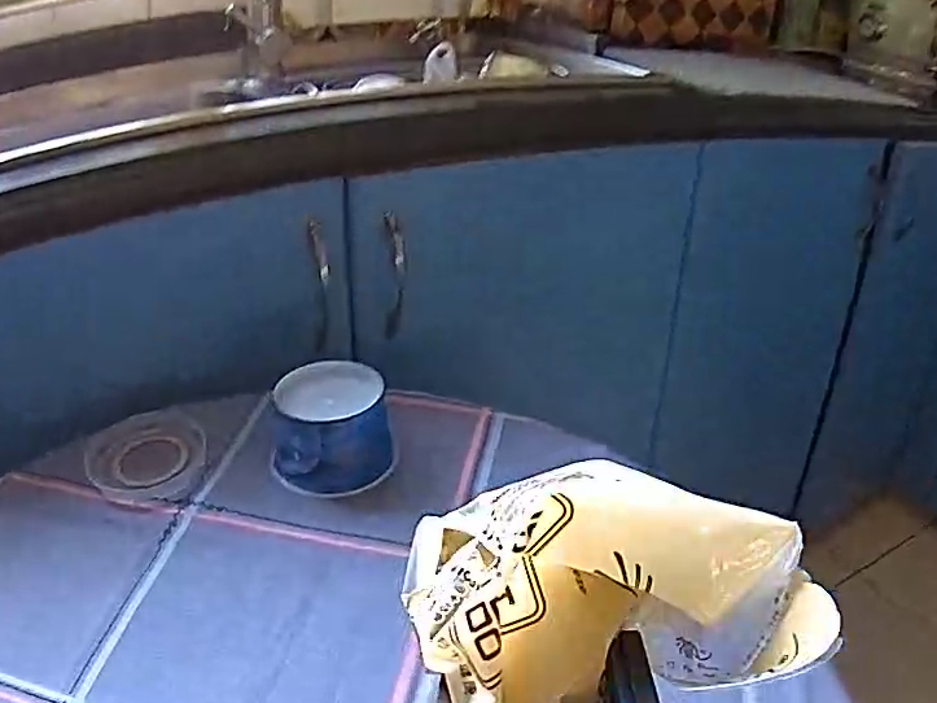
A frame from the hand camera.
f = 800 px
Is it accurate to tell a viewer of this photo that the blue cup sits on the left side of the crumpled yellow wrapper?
yes
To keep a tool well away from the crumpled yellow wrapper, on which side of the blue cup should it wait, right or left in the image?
left
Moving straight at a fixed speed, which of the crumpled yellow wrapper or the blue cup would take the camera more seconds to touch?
the blue cup
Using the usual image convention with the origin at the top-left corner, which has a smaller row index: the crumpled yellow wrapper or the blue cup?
the blue cup
